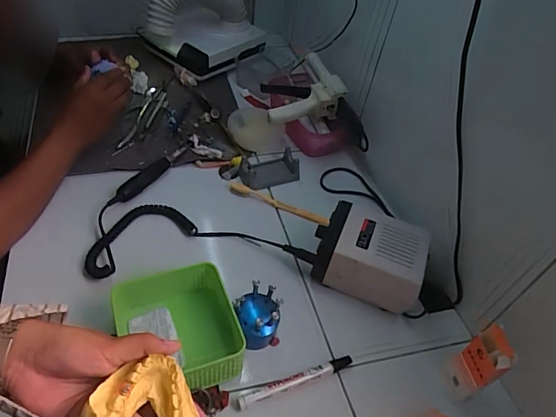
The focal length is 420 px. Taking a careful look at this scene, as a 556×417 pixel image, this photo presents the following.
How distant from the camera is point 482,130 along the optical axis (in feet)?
1.77

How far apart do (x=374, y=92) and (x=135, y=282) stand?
51.6cm

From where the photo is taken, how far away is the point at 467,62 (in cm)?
49.6

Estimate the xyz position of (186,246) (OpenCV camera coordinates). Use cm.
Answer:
(-13.7, 5.7, 62.3)

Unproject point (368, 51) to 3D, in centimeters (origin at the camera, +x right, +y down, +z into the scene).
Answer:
(15.0, -26.2, 72.1)

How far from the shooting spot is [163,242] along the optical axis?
24.20 inches

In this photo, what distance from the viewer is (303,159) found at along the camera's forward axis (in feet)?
2.52

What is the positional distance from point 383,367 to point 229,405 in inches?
7.70

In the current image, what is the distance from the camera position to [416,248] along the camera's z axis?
0.55m

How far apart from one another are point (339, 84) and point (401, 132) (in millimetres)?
140

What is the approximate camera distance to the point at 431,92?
0.69 m

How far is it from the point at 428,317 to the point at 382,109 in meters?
0.36

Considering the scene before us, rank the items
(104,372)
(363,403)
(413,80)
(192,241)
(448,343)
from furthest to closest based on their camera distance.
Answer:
1. (413,80)
2. (192,241)
3. (448,343)
4. (363,403)
5. (104,372)

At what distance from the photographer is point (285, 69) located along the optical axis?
0.91m

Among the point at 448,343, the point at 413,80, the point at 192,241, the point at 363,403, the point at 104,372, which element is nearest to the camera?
the point at 104,372

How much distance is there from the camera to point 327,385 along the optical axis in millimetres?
506

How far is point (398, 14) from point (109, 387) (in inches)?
24.96

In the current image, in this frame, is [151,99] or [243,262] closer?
[243,262]

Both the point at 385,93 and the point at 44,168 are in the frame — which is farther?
the point at 385,93

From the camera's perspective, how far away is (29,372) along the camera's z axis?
0.958 feet

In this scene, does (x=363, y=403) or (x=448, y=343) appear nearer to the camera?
(x=363, y=403)

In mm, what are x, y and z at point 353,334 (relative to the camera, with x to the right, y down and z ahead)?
(96, 162, 552)

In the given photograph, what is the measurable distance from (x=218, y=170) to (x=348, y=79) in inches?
11.61
